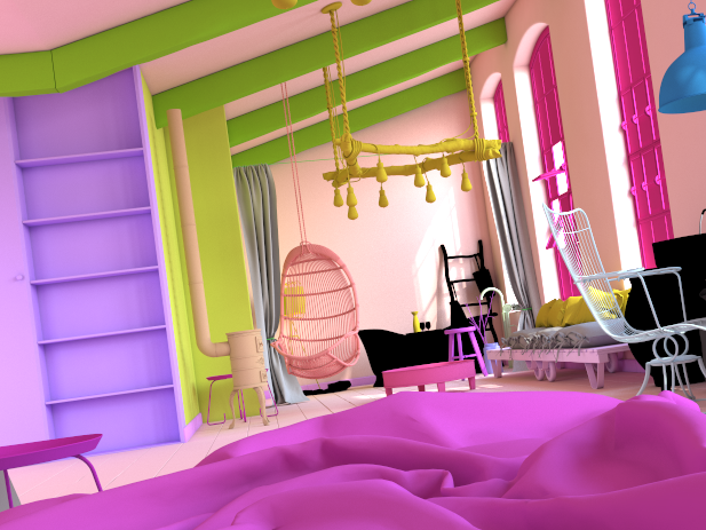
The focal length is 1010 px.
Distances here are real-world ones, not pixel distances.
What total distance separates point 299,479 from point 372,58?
10.2 metres

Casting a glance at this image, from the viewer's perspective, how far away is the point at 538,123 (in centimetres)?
1173

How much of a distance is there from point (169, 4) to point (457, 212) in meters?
7.15

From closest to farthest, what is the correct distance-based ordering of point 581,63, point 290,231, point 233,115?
point 581,63 < point 233,115 < point 290,231

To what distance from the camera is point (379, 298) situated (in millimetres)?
13707

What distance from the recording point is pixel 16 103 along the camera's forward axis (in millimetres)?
8330

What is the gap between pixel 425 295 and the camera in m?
13.8

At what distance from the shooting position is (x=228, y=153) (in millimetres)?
10412

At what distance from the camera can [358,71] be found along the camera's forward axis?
11685 millimetres

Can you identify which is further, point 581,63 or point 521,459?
point 581,63

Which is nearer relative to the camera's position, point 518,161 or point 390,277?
point 518,161

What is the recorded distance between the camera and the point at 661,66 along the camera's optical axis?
7.71m

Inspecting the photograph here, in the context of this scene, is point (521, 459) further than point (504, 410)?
No

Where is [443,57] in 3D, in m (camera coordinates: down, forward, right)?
(-2.39, 11.79, 1.05)

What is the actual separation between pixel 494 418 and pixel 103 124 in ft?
22.6

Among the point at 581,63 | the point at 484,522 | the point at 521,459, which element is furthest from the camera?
the point at 581,63

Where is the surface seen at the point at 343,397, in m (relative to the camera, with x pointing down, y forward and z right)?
(1.47, 11.24, -0.10)

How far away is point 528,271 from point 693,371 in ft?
17.2

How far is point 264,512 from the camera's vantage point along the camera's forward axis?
50.8 inches

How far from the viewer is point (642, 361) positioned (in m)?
7.07

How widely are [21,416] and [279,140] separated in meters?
6.55

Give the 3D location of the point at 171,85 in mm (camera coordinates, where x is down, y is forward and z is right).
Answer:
(-1618, 9346, -1636)

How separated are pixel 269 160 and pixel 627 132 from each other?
225 inches
